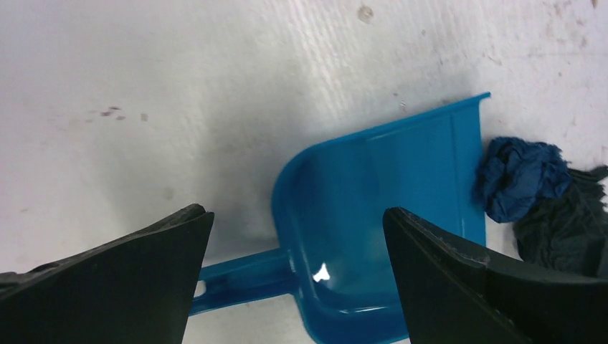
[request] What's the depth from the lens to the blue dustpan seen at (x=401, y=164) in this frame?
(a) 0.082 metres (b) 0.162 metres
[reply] b
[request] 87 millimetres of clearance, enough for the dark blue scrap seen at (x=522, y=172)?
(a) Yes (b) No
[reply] a
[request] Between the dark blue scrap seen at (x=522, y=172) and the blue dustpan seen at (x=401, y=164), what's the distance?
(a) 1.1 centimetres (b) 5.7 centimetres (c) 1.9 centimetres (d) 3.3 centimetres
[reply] b
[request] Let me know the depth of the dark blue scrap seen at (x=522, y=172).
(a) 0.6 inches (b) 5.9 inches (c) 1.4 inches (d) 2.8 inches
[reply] b
